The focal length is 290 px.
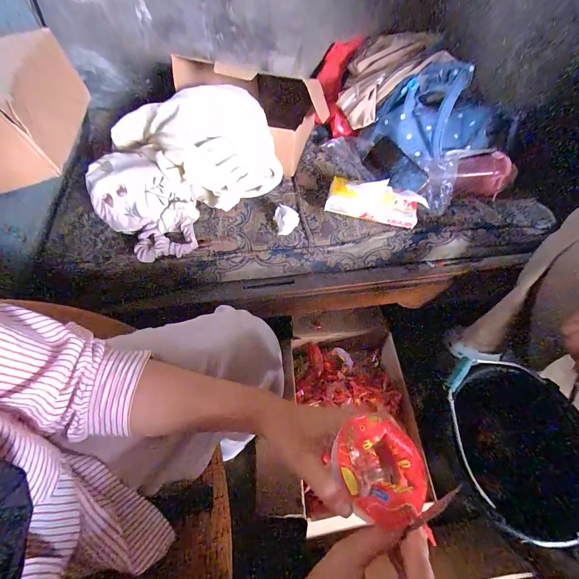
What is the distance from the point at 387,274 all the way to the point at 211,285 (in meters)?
0.350

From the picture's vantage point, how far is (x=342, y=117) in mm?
718

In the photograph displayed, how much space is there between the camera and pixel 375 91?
0.662 m

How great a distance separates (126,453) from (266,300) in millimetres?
334

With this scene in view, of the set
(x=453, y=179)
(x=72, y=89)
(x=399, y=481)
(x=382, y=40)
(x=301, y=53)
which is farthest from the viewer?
(x=301, y=53)

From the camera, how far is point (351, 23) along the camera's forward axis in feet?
2.681

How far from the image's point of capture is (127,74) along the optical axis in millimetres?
678

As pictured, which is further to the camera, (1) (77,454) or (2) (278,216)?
(2) (278,216)

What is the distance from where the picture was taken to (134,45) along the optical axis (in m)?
0.631

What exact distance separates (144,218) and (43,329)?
0.882ft

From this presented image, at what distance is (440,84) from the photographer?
2.008 ft

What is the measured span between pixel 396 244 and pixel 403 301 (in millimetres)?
138

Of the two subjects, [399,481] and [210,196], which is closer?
[399,481]

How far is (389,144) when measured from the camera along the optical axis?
0.688 m

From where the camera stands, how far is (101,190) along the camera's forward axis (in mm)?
456

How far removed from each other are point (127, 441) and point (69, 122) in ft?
1.908

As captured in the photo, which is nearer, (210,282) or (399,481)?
(399,481)

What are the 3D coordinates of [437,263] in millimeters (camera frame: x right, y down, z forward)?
(306, -55, 598)

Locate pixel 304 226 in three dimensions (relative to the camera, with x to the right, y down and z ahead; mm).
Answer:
(29, -124, 571)

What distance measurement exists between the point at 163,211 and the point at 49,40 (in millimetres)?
332

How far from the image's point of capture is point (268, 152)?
0.524 meters

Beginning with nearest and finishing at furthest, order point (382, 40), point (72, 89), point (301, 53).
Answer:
1. point (72, 89)
2. point (382, 40)
3. point (301, 53)

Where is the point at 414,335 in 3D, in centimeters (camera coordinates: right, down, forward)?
(27.8, 10.2, 64.8)
